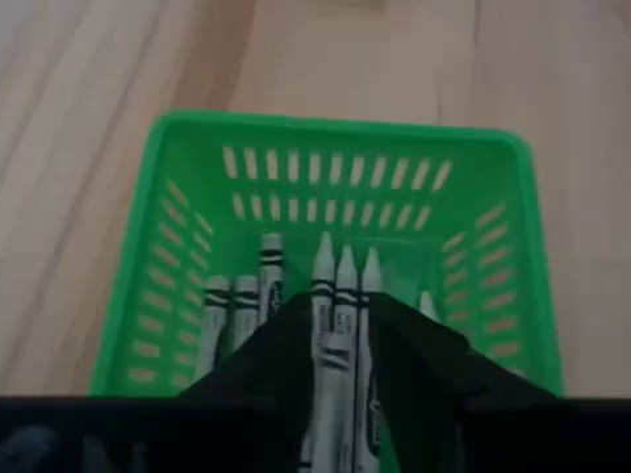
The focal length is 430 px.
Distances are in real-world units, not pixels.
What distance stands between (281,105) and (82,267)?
0.357 ft

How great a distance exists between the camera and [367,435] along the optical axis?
0.138 metres

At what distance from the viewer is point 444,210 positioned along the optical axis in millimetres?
149

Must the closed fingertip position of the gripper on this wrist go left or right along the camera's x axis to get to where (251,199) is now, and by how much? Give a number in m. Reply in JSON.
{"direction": "left", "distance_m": 0.031}

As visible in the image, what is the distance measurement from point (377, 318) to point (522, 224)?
0.174ft

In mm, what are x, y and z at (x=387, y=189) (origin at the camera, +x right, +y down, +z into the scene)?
(24, -16, 143)

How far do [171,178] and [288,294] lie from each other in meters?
0.062

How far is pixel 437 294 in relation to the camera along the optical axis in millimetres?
160

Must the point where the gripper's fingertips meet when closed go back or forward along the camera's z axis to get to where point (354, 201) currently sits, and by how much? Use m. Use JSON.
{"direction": "forward", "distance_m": 0.039}

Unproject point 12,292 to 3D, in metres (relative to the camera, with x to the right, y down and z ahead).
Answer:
(-0.116, 0.021, 0.160)

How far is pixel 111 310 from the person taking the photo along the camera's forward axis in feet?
0.341

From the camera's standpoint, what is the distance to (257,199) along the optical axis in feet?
0.489

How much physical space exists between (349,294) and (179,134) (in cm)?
7.9

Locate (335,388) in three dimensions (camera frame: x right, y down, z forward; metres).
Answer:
(0.007, 0.050, 0.141)

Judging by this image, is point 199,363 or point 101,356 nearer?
point 101,356

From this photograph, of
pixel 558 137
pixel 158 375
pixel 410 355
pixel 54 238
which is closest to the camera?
pixel 410 355

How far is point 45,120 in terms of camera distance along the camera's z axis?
7.41 inches

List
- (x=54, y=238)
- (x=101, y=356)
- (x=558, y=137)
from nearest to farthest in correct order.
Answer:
(x=101, y=356), (x=54, y=238), (x=558, y=137)

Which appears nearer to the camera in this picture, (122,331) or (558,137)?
(122,331)

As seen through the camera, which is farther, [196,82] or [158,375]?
[196,82]

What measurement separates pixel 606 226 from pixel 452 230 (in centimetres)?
7.5

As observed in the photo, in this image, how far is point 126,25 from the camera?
209mm

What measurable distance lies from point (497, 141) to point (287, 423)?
0.099 meters

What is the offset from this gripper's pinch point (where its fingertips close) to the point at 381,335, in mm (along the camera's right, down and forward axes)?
(6, 1, -17)

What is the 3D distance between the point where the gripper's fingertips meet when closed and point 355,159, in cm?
4.8

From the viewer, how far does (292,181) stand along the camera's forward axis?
0.460ft

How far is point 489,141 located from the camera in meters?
0.122
